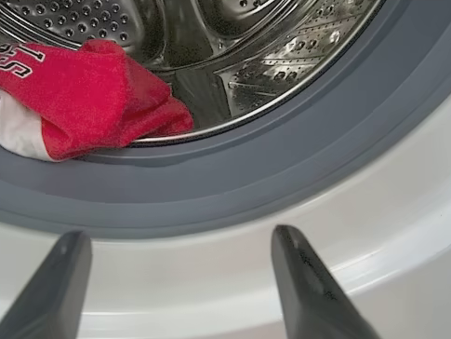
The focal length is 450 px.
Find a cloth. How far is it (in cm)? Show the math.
Pixel: (76, 103)
Edge pixels: (74, 50), (79, 154)
Span in the image = sqrt((79 - 74)^2 + (154 - 50)^2) = 104 px
Actual span ≈ 6.0 cm
Depth = focal length * actual span / span in the image = 450 * 6.0 / 104 = 26.0 cm
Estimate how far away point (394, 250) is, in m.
0.270
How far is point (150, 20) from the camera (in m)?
0.510
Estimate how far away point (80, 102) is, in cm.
25.5
